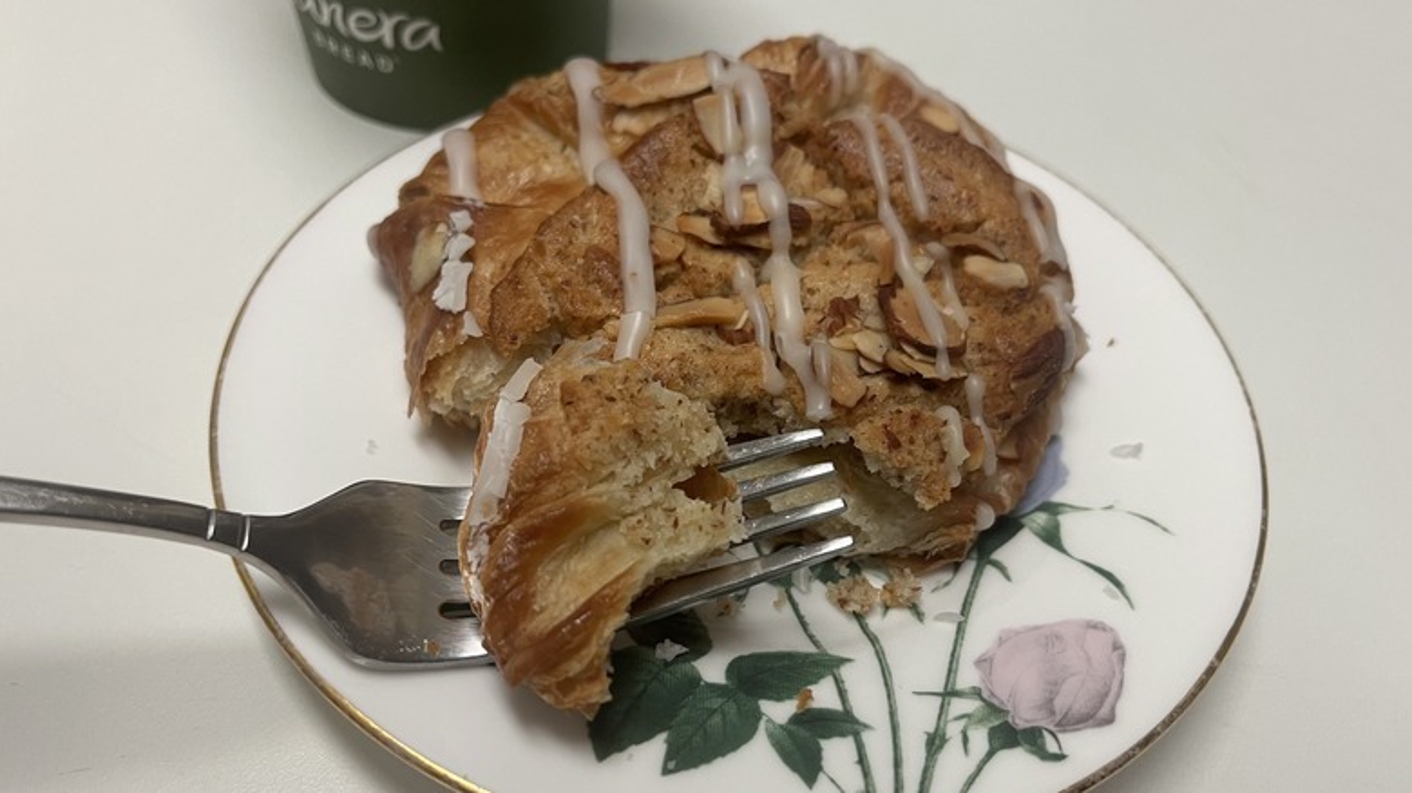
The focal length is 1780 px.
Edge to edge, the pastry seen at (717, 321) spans 4.4 inches.
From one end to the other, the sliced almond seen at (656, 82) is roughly 0.8 inches.
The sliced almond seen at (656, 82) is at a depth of 12.6 inches.
